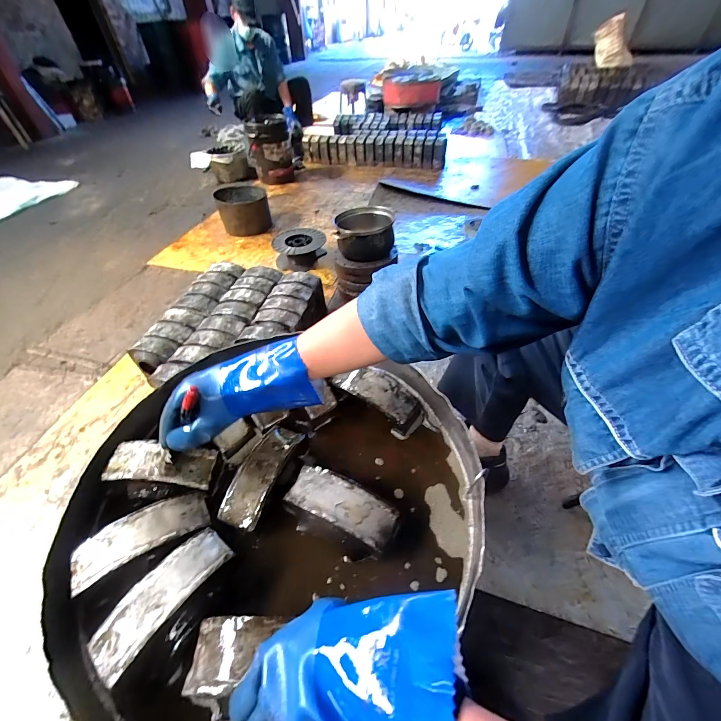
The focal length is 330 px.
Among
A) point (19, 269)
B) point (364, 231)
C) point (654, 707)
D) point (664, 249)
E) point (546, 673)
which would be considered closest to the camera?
point (664, 249)

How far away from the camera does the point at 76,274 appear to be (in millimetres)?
1580

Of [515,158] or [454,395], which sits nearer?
[454,395]

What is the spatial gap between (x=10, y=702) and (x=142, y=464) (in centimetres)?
63.6

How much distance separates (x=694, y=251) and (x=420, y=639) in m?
0.311

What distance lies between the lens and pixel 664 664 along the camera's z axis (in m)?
0.323

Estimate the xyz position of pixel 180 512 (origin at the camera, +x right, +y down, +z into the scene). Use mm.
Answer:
(-249, 210, 455)

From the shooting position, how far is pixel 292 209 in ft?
6.065

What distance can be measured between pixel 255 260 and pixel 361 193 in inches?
33.58

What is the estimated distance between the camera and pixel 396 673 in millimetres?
239

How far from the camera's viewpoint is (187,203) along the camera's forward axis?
6.805 feet

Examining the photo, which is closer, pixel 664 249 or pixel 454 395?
pixel 664 249

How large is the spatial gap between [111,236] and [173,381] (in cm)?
173.7

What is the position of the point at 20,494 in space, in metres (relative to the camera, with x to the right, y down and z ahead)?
(-0.927, 0.365, 0.900)

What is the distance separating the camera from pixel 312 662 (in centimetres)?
26.5

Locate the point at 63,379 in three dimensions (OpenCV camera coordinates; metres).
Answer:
(-1.058, 0.067, 1.175)

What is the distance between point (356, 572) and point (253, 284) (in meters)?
0.986

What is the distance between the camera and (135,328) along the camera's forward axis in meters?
1.342

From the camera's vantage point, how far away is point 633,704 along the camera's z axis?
29.7 cm

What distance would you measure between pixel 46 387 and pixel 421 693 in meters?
1.473

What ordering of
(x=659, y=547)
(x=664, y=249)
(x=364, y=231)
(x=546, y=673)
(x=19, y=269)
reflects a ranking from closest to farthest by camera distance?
1. (x=664, y=249)
2. (x=659, y=547)
3. (x=546, y=673)
4. (x=364, y=231)
5. (x=19, y=269)

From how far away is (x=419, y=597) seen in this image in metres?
0.268

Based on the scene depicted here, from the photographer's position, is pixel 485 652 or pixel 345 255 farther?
pixel 345 255
